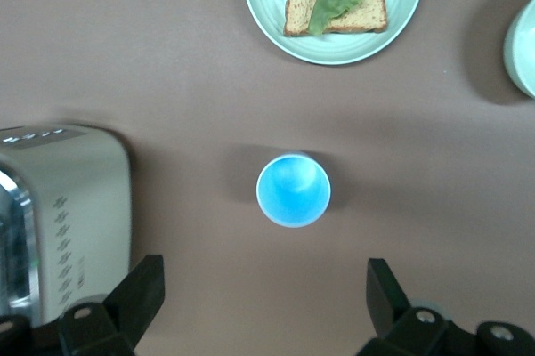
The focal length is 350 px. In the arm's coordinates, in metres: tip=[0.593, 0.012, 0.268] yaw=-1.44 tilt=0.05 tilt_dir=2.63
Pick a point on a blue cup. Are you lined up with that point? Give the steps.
Blue cup: at (294, 184)
Going straight down, the gripper lands at: (286, 168)
Gap right in the image ≈ 0.009 m
Gap up in the image ≈ -0.021 m
Image right, in the arm's axes = (cos(yaw), sin(yaw)) = (cos(-1.44), sin(-1.44)) = (0.130, -0.991)
Image up, in the arm's axes = (-sin(yaw), cos(yaw)) = (0.991, 0.130)
Move = gap right · image right + gap up · image up = 0.009 · (0.130, -0.991) + (-0.021) · (0.991, 0.130) = (-0.020, -0.012) m
Target = tip + move = (0.593, 0.012) + (-0.020, -0.012) = (0.573, 0.000) m
Distance to move = √((-0.020)² + (-0.012)²) = 0.023 m
Lined up (within 0.02 m)? 0.023 ≥ 0.02, so no
